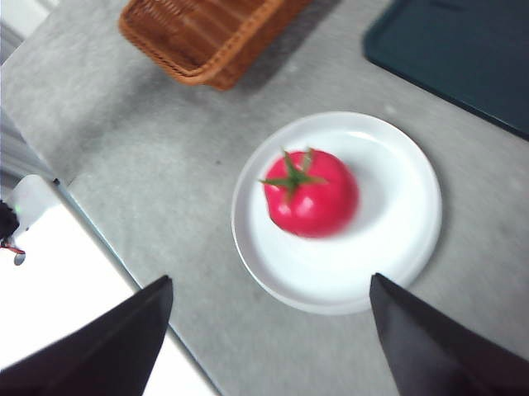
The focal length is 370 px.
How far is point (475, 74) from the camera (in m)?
0.340
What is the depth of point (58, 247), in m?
0.450
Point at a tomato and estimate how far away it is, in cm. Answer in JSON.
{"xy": [312, 194], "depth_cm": 29.2}
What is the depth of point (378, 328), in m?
0.114
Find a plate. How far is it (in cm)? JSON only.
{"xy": [397, 239], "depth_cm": 31.6}
